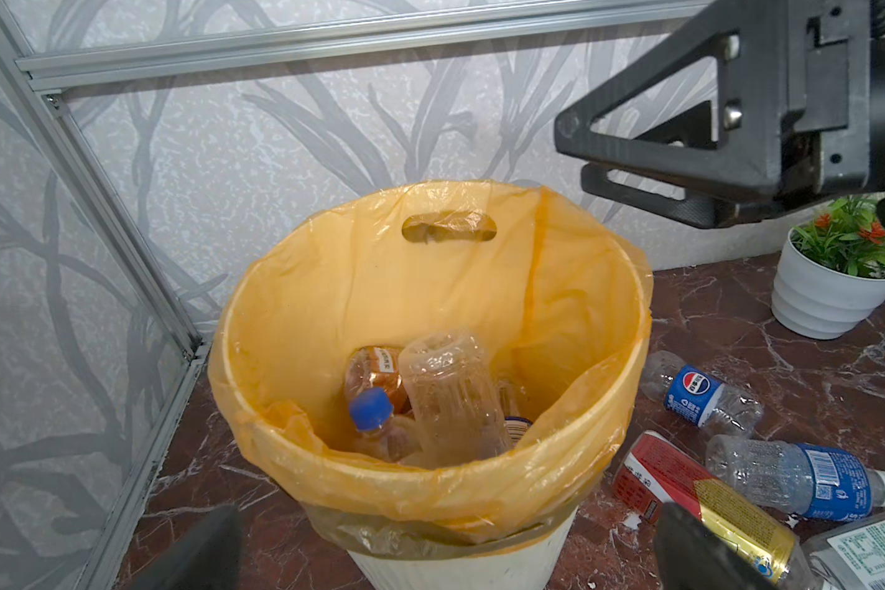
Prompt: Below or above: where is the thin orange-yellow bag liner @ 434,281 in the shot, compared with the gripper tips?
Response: Above.

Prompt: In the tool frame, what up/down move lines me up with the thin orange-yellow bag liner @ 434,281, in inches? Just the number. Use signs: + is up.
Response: -4

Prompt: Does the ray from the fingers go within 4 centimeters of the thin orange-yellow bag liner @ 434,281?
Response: Nope.

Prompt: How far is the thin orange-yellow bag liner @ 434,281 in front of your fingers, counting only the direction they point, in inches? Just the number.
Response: 13

